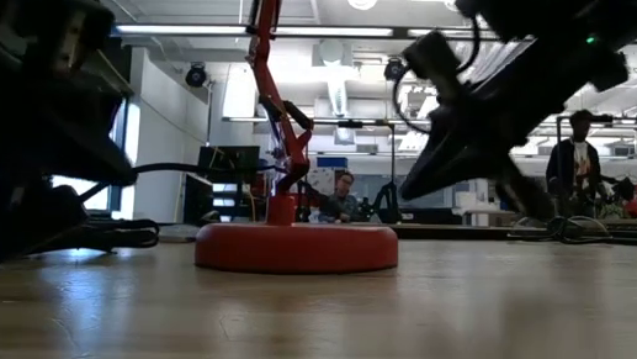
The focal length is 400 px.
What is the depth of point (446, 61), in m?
0.294
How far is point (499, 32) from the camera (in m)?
0.345
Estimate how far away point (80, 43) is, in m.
0.290
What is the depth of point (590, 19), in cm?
34.9
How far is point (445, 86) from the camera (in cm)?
32.4
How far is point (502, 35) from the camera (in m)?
0.345
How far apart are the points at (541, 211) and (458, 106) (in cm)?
10.9
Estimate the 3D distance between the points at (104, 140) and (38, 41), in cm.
7.3
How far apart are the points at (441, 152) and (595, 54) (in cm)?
14.8
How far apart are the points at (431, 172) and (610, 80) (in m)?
0.178
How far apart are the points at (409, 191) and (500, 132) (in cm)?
9.3
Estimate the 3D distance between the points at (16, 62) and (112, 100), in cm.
7.3
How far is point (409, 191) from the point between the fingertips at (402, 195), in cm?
0.9
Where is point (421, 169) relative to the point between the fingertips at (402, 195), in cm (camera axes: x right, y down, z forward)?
1.4, -2.1, -1.3
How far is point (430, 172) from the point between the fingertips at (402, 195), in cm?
3.2
